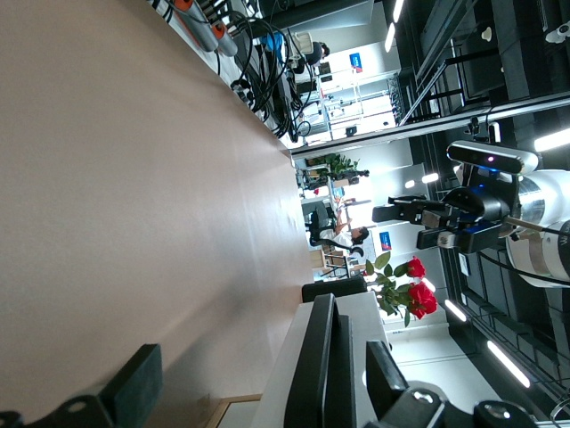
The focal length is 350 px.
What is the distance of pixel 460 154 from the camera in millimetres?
455

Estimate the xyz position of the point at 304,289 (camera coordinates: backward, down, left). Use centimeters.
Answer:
(-110.5, 22.8, -5.2)

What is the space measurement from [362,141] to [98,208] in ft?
3.885

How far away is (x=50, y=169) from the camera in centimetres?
22.3

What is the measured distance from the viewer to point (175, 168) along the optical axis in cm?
39.5

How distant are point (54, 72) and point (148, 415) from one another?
235mm

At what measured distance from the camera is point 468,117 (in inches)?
50.35

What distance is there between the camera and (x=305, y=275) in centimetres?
127.2

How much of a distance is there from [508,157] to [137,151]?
41.4 centimetres

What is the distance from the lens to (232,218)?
22.21 inches

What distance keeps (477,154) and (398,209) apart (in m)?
0.130

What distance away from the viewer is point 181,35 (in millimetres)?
524

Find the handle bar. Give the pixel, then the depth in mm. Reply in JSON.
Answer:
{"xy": [319, 365], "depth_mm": 184}

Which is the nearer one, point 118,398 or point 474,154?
point 118,398

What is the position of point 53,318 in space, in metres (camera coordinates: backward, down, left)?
(-0.206, 0.061, 0.141)

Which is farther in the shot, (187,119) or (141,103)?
(187,119)

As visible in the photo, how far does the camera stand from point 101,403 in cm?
11.0
